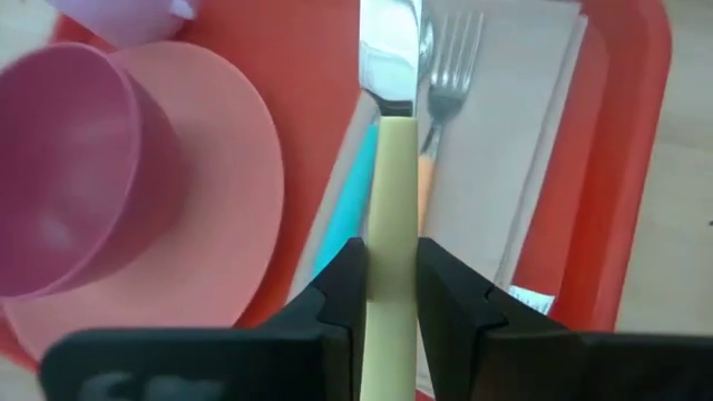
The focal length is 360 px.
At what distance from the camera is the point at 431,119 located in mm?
225

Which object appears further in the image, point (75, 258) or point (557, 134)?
point (75, 258)

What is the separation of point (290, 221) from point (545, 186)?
15.8 cm

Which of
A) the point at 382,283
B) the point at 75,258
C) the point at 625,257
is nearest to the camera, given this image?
the point at 382,283

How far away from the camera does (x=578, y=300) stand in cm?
17.4

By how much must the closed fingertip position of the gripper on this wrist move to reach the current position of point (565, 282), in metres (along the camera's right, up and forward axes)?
(0.097, -0.024, 0.074)

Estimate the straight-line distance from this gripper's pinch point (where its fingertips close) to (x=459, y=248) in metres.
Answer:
0.104

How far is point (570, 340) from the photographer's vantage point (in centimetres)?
4.1

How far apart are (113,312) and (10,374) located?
0.111 meters

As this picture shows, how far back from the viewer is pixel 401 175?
100 millimetres

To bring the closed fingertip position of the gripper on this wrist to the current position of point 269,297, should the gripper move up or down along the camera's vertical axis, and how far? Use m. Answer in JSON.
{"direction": "down", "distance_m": 0.047}

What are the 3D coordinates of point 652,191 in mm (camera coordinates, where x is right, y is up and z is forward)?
(160, 4, 192)

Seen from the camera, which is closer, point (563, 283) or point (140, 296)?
point (563, 283)

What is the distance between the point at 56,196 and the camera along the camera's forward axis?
0.255 m

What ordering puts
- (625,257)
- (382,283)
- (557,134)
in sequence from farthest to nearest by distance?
(557,134) > (625,257) > (382,283)

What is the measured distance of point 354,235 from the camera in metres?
0.221

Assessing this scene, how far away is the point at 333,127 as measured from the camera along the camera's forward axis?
0.249 metres

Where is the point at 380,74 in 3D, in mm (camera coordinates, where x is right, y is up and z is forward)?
(7, 34, 98)

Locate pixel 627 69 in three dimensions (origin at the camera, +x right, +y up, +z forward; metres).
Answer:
(0.143, 0.068, 0.187)

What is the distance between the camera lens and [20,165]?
244 mm

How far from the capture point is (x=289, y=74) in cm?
27.0

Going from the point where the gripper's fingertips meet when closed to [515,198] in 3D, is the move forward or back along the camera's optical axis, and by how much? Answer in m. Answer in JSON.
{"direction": "forward", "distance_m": 0.089}

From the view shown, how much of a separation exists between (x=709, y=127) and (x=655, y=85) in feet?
0.135

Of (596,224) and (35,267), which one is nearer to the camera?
(596,224)

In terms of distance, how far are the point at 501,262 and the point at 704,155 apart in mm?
121

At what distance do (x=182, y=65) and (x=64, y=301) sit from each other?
0.202m

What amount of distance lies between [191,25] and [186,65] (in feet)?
0.168
